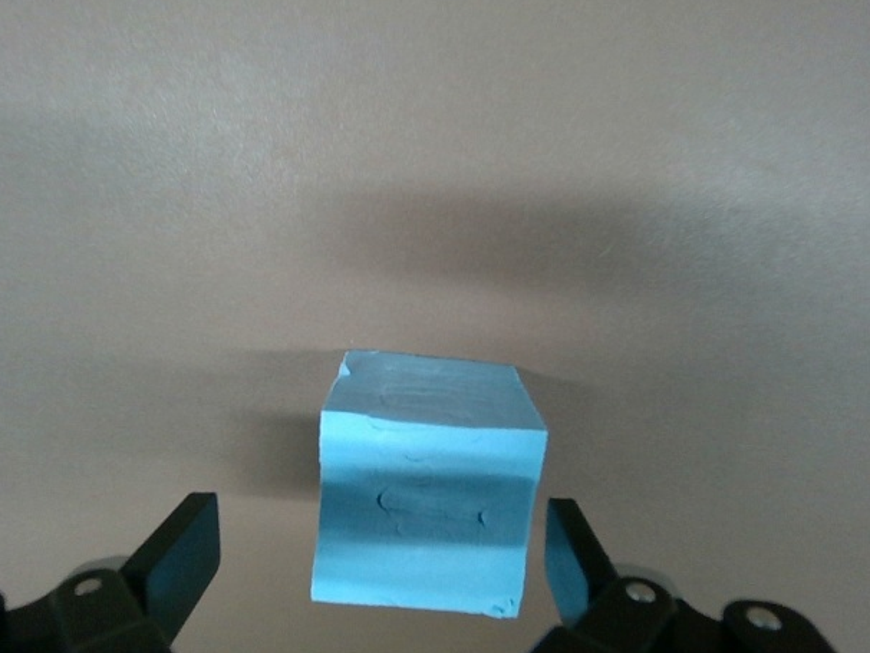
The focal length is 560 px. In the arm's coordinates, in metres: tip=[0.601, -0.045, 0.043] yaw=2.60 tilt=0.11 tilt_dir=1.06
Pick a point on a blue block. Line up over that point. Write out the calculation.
Blue block: at (428, 495)
Going straight down, the gripper lands at: (383, 530)
Error right in the image ~ 0.013 m
Error up in the image ~ 0.017 m
Image right, in the arm's axes = (cos(yaw), sin(yaw)) = (cos(2.60), sin(2.60)) = (-0.857, 0.516)
Image up, in the arm's axes = (-sin(yaw), cos(yaw)) = (-0.516, -0.857)
Move = error right * image right + error up * image up = 0.013 * (-0.857, 0.516) + 0.017 * (-0.516, -0.857) = (-0.020, -0.008) m
Goal = tip + move = (0.601, -0.045) + (-0.020, -0.008) = (0.581, -0.053) m
Distance to move = sqrt((-0.020)**2 + (-0.008)**2) = 0.022 m
Lined up before the move (within 0.02 m)? 0.022 >= 0.02, so no
